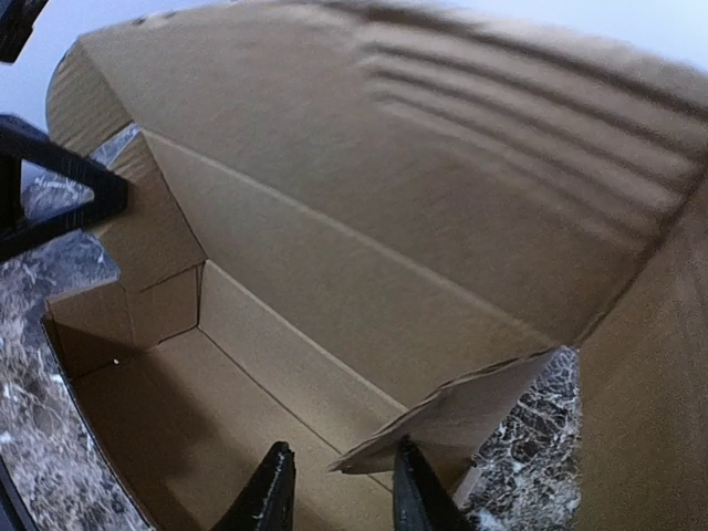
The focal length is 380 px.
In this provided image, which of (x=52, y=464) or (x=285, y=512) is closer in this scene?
(x=285, y=512)

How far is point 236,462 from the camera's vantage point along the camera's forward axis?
165 millimetres

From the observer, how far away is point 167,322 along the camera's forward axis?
0.206 m

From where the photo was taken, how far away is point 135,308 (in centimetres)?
18.8

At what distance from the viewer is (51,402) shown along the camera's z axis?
0.653 feet

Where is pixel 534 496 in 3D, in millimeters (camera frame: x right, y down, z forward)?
(91, 109, 142)

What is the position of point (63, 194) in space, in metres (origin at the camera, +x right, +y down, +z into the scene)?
(-0.348, -0.090, 0.376)

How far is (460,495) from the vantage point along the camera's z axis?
0.488 ft

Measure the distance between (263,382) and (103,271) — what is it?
188 millimetres

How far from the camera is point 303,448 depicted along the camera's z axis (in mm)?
171

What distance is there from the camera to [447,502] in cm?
6.3

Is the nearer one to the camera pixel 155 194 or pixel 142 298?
pixel 155 194

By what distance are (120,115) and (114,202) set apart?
0.039 m

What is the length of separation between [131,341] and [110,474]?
0.082 metres

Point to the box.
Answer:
(332, 277)

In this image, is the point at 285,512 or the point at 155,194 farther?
the point at 155,194

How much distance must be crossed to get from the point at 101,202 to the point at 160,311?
0.257 feet

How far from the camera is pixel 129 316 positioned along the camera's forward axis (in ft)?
0.620
